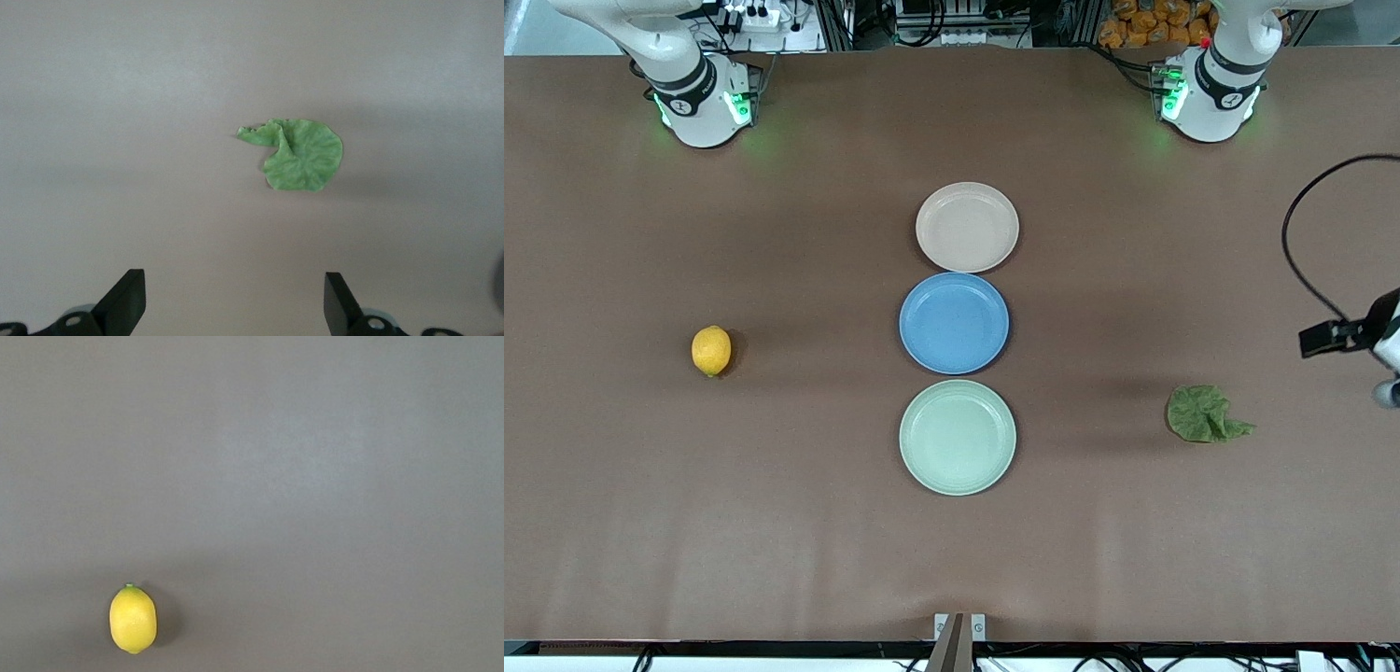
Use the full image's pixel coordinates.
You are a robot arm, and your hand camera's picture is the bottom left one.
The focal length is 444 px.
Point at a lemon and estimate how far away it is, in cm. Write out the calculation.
Location: (132, 620)
Opposite edges: (132, 584), (132, 654)
Size in pixels = 654 − 584 = 70 px
True size ≈ 9.1 cm
Depth = focal length × true size / size in pixels = 444 × 9.1 / 70 = 57.7 cm
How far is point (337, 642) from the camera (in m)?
0.611
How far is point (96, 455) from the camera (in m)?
0.605
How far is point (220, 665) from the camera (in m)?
0.623
